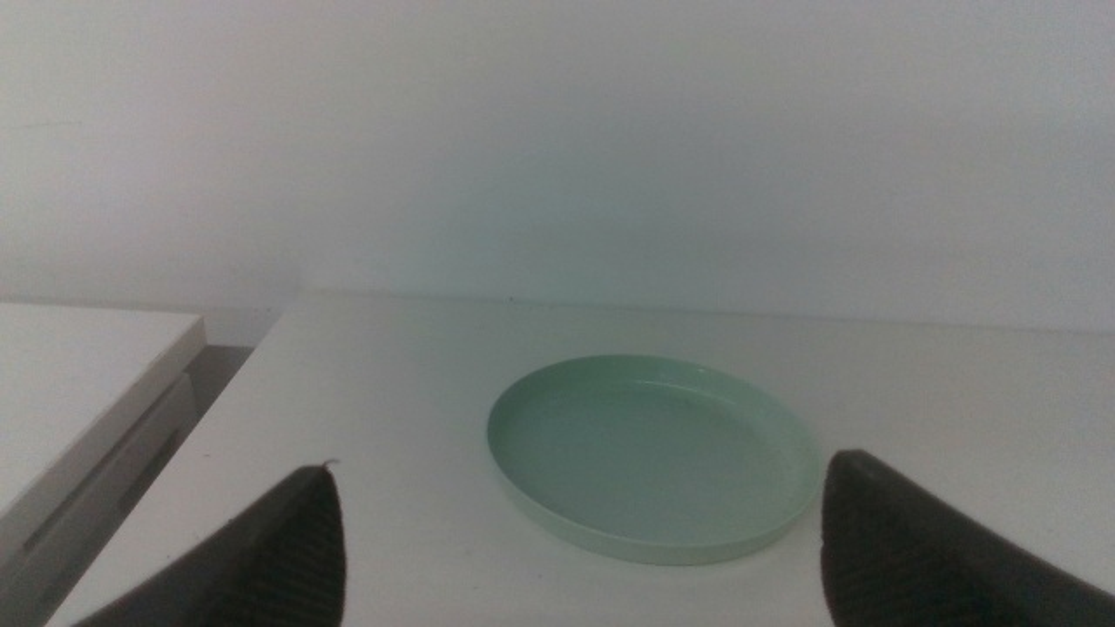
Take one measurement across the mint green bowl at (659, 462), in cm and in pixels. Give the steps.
Real size ≈ 18.8 cm
Edge pixels: (495, 459), (817, 459)
Size in the image = 817 - 495 = 322 px
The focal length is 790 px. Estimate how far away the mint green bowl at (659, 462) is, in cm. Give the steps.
Depth = focal length * real size / size in the image = 790 * 18.8 / 322 = 46.1 cm
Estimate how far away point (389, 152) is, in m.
0.61
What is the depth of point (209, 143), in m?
0.61
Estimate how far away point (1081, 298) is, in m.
0.66
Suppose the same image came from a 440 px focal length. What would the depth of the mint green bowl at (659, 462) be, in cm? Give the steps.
Depth = focal length * real size / size in the image = 440 * 18.8 / 322 = 25.7 cm
